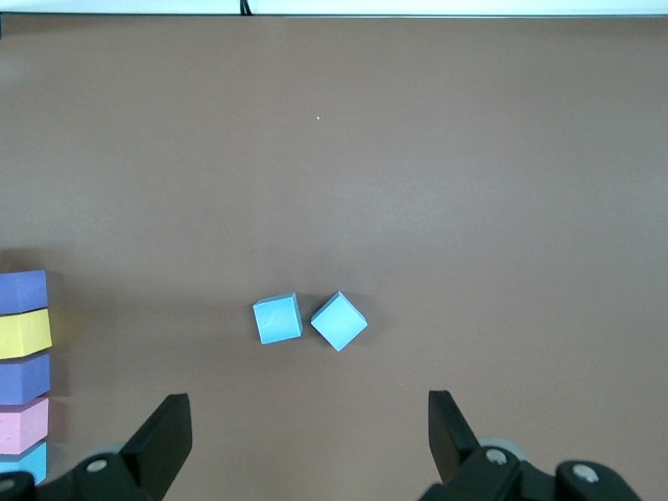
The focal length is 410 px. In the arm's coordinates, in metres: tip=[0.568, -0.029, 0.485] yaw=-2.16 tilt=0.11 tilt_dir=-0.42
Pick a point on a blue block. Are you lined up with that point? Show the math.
Blue block: pixel (337, 320)
Going straight down, the gripper lands at: (332, 285)
Offset right in the picture: about 0.008 m
Offset up in the picture: about -0.048 m
Picture right, in the arm's axes = (cos(yaw), sin(yaw)) = (cos(-2.16), sin(-2.16)) = (-0.556, -0.831)
Picture up, in the arm's axes = (-sin(yaw), cos(yaw)) = (0.831, -0.556)
Move = offset right * picture right + offset up * picture up = 0.008 * (-0.556, -0.831) + (-0.048) * (0.831, -0.556) = (-0.044, 0.020) m
Target = tip + move = (0.568, -0.029) + (-0.044, 0.020) = (0.524, -0.009) m
Length of the move = sqrt((-0.044)^2 + 0.020^2) = 0.048 m
Lined up (within 0.02 m)? 0.048 >= 0.02, so no
